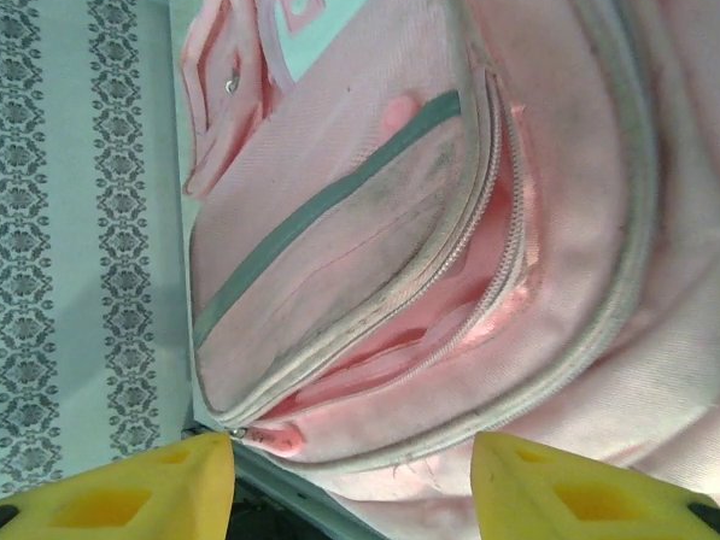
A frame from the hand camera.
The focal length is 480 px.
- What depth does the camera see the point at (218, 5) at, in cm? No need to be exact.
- 33 cm
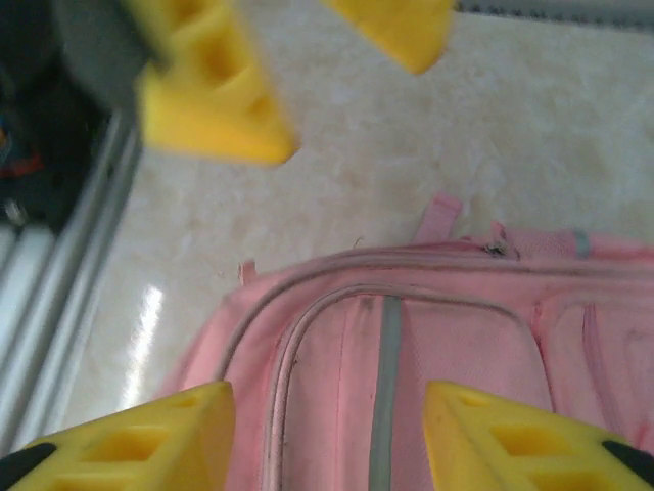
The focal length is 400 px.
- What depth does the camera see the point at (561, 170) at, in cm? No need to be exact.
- 39 cm
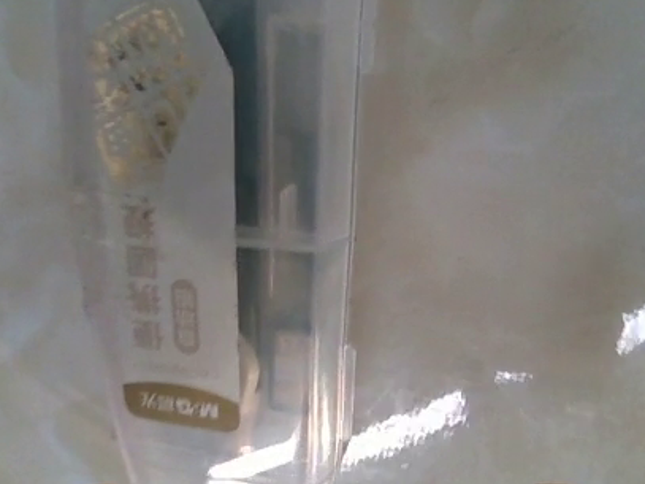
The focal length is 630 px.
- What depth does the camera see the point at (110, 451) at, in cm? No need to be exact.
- 14 cm
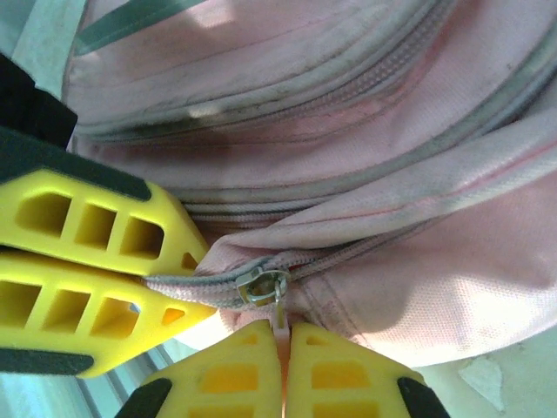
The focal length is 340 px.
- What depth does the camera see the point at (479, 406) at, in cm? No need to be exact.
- 12 cm
